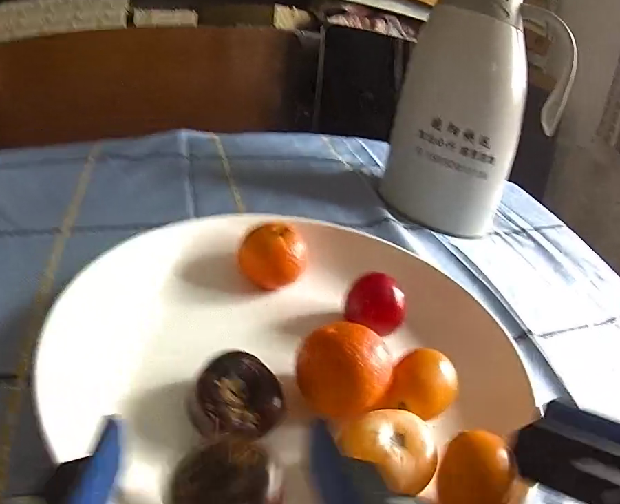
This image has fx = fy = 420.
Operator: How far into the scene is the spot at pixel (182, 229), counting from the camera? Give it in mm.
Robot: 271 millimeters
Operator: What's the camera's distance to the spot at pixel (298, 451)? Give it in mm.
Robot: 176 millimeters
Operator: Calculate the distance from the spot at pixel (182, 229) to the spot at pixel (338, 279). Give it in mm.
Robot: 113 millimeters
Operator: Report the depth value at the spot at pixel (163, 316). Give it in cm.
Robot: 23.4 centimeters
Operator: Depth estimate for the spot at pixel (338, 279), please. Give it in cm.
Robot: 29.9 centimeters
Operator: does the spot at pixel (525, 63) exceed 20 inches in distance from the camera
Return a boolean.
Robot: false
